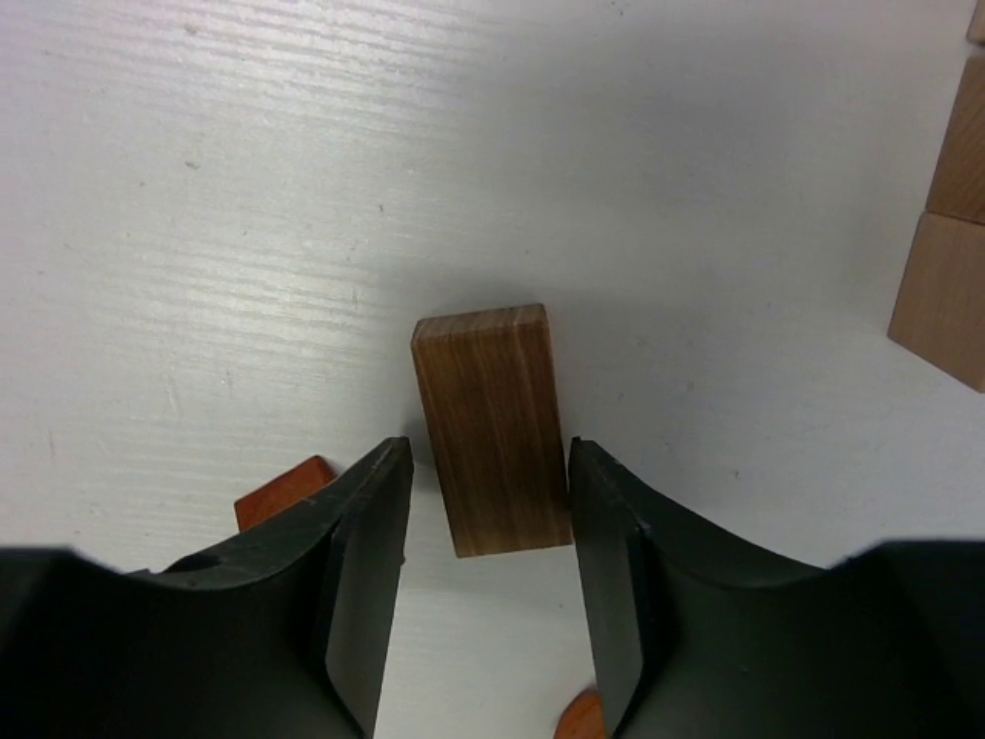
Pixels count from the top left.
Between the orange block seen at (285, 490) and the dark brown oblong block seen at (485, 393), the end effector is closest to the dark brown oblong block.
